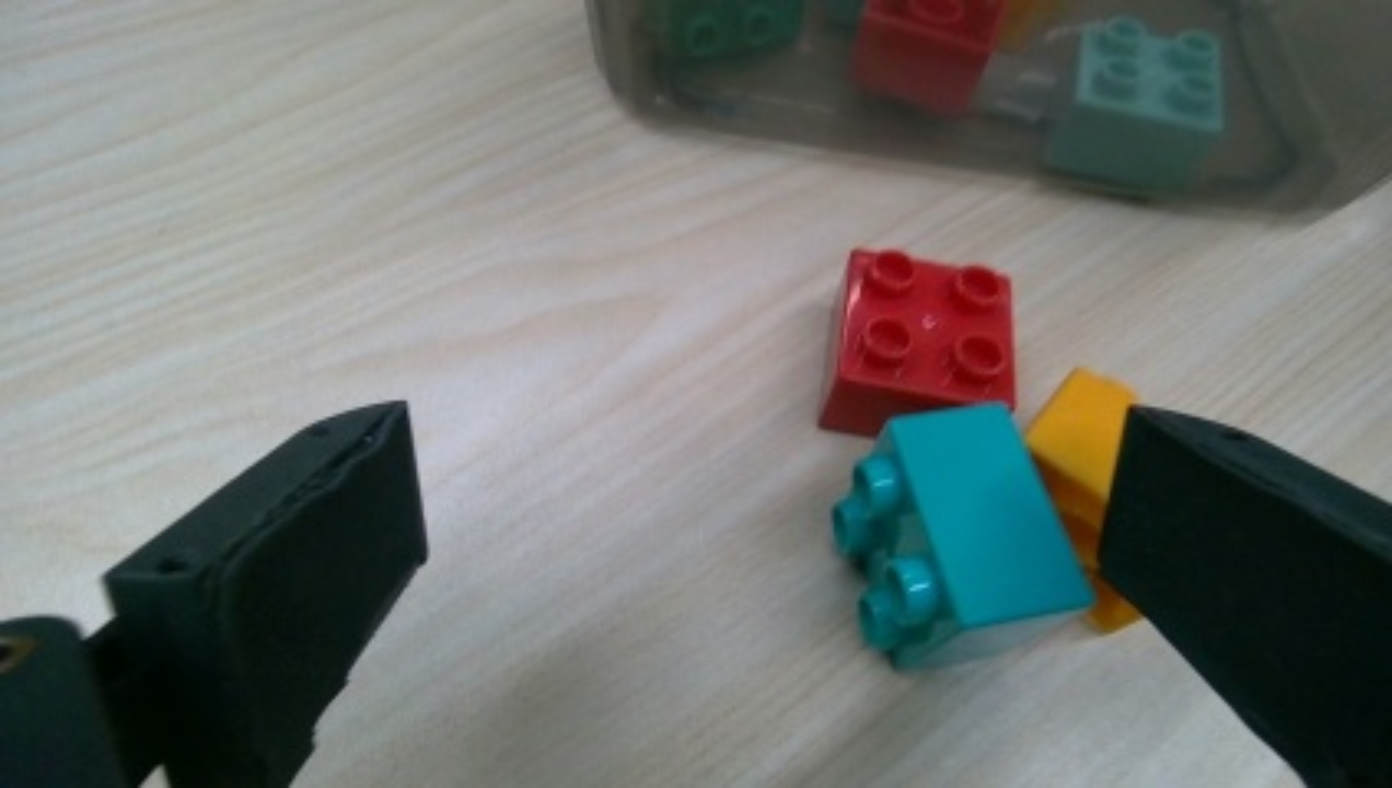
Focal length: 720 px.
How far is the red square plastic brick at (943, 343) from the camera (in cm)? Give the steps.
Real size ≈ 3.2 cm
Endpoints: (835, 343), (1012, 343)
Size in pixels = 1012 − 835 = 177 px
Distance = focal length × real size ÷ size in pixels = 720 × 3.2 ÷ 177 = 13.0 cm
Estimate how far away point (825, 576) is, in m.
0.13
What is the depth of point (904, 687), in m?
0.12
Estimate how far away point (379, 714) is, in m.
0.11
